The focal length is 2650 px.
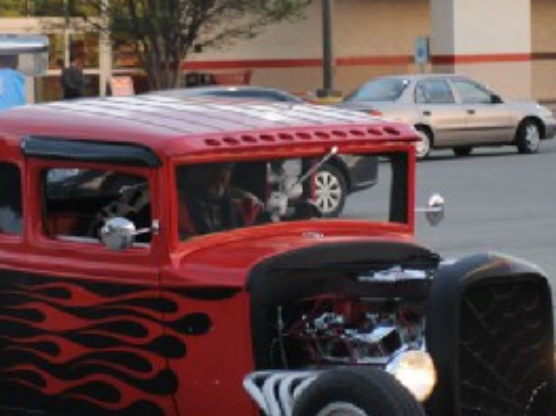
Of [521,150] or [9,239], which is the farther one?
[521,150]

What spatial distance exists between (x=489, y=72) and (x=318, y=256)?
4933 cm

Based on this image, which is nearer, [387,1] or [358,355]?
[358,355]

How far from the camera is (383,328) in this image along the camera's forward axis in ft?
32.8

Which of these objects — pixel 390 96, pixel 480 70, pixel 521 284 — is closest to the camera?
pixel 521 284

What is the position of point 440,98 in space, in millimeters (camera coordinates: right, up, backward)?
(2726, 1841, -44487)

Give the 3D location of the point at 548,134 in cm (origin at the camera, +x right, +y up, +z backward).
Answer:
(473, 129, -4644)

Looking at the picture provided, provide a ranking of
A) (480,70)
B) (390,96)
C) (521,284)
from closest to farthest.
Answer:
(521,284), (390,96), (480,70)

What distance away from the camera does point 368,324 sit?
10101mm

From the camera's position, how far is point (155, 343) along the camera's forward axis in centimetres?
1033

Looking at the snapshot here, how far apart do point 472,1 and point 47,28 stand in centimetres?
1015

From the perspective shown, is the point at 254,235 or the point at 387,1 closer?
the point at 254,235

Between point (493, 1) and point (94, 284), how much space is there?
161 ft

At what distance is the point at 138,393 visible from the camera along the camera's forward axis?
10.4 meters

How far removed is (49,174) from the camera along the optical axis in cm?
1104

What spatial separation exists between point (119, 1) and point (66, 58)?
586 cm

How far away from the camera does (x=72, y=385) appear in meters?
10.7

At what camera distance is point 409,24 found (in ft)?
205

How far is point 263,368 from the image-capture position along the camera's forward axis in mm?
9999

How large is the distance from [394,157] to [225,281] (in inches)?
55.2

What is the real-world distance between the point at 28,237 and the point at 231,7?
40795 millimetres

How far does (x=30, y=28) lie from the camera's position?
5594cm

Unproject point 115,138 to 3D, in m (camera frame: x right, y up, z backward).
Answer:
(-0.66, 0.28, -10.75)
